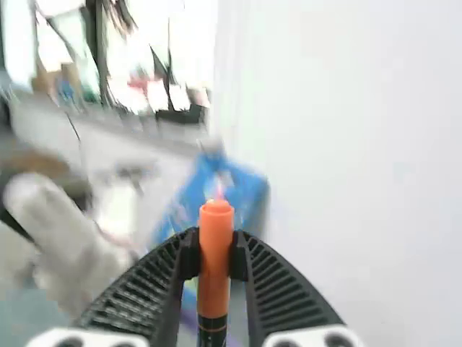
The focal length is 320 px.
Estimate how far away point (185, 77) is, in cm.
103.1
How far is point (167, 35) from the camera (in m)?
1.09
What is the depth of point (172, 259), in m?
0.11
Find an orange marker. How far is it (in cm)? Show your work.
Pixel: (217, 212)
Opposite edges: (200, 272), (228, 273)
Size in the image = √((228 - 200)² + (273 - 272)²) = 28 px
Physical size ≈ 1.1 cm
Distance from the camera = focal length · physical size / size in the image = 320 · 1.1 / 28 = 12.6 cm
